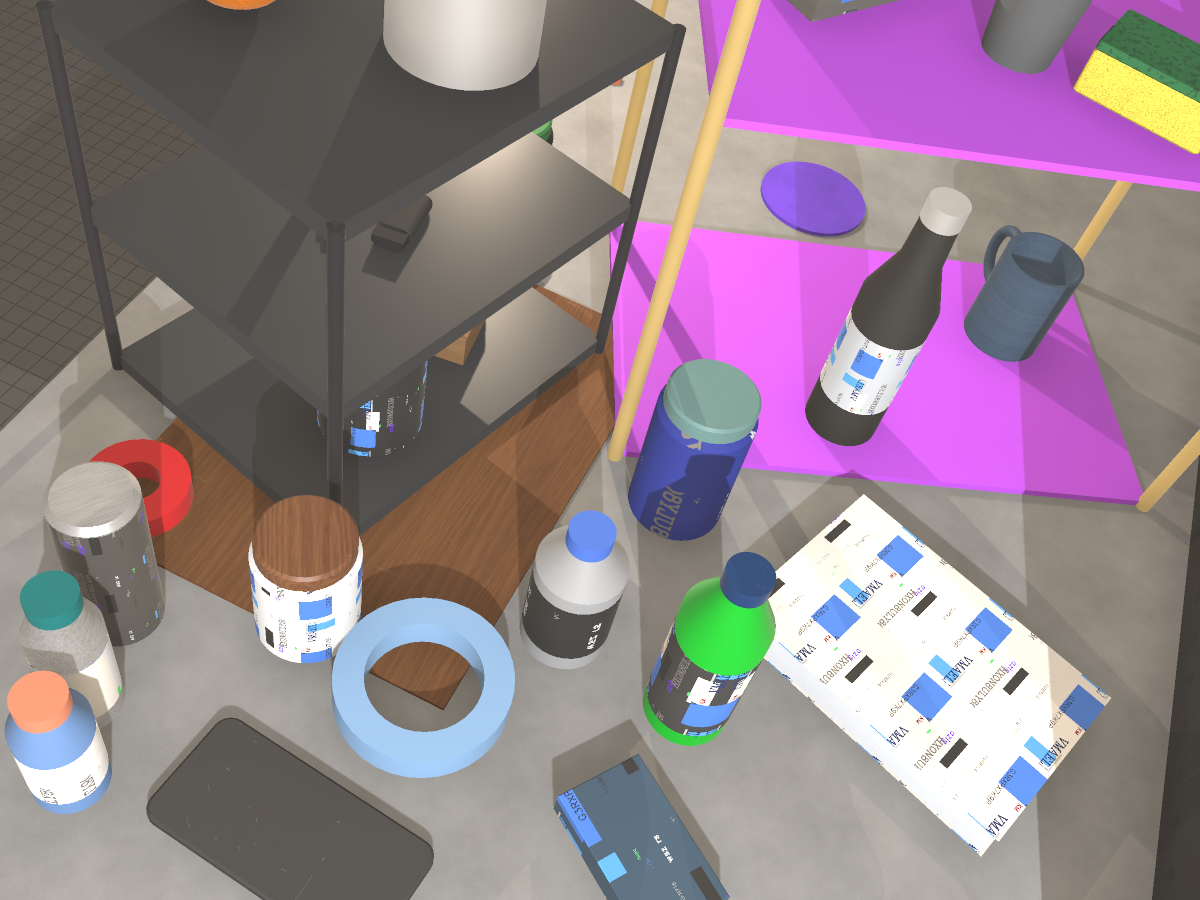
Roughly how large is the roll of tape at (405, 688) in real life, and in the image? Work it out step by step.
True span ≈ 11.4 cm
Edge pixels: (332, 688), (514, 688)
Span in pixels = 514 - 332 = 182 px
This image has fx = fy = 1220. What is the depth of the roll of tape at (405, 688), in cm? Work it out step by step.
Depth = focal length * true span / span in pixels = 1220 * 11.4 / 182 = 76.4 cm
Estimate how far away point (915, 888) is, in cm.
77.2
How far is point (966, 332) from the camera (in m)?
1.09
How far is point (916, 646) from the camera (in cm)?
85.1
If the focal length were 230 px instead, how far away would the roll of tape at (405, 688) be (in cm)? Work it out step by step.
Depth = focal length * true span / span in pixels = 230 * 11.4 / 182 = 14.4 cm
